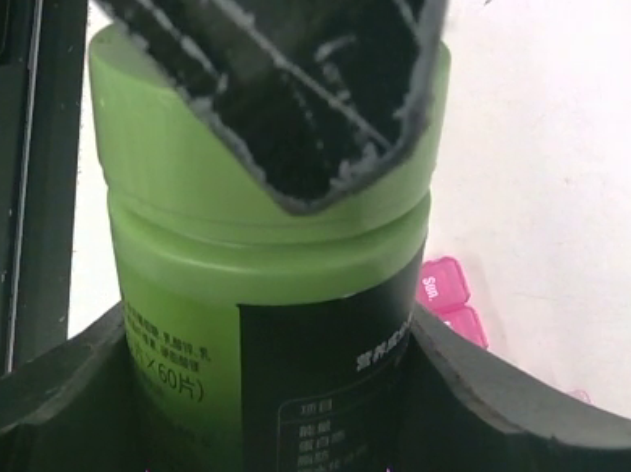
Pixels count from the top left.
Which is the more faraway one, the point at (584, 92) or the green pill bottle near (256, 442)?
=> The point at (584, 92).
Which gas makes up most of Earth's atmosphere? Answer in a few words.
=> Nitrogen.
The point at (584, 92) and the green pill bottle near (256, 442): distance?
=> 39.0 centimetres.
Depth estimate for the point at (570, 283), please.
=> 38.3 centimetres.
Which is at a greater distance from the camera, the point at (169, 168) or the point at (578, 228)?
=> The point at (578, 228).
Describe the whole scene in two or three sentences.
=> A green bottle with a dark label panel and Chinese text fills the middle of the view, with dark gripper parts around it. Behind it is a pale surface with a pink item partly hidden by the bottle. A dark object runs along the left edge.
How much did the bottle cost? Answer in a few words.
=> Can't tell from the photo.
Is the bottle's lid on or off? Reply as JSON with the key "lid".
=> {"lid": "on"}
